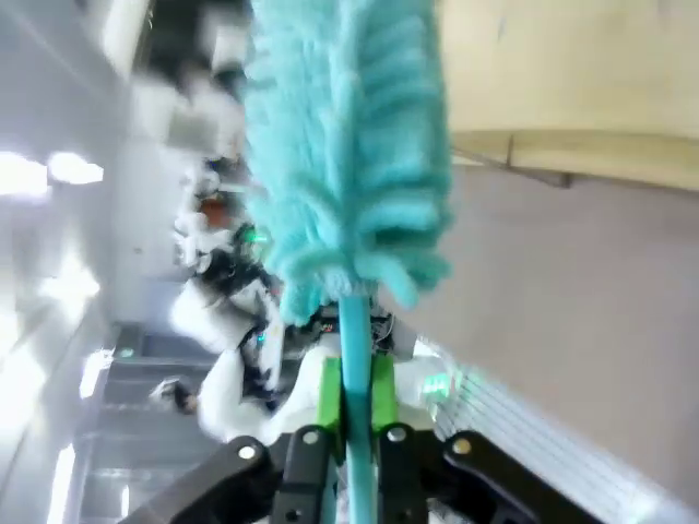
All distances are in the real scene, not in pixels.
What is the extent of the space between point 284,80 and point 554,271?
25.79 inches

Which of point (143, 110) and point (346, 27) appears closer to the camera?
point (346, 27)

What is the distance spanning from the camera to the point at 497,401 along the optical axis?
3.010 feet

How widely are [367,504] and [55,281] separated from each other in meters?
3.795

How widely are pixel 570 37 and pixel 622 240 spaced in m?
0.390

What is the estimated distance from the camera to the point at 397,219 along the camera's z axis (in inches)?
4.28

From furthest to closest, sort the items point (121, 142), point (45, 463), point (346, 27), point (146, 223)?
1. point (146, 223)
2. point (121, 142)
3. point (45, 463)
4. point (346, 27)

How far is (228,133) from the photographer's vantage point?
5.817 m

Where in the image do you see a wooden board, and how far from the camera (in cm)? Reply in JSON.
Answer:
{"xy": [568, 76], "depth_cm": 25.4}

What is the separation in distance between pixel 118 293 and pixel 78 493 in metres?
3.798

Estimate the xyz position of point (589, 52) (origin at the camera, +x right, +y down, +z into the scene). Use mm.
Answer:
(183, -167, 232)

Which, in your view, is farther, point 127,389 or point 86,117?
point 127,389

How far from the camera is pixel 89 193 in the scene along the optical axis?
3856 mm

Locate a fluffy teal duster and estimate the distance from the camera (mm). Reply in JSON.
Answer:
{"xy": [344, 143], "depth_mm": 104}

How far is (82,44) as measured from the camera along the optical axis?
261.2 centimetres

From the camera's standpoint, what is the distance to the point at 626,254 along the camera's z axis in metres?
0.507

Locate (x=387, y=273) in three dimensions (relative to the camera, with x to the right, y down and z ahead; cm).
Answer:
(1.0, 0.1, 11.0)

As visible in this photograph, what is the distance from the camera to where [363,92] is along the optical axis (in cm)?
10.4

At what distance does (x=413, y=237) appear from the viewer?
0.374 feet
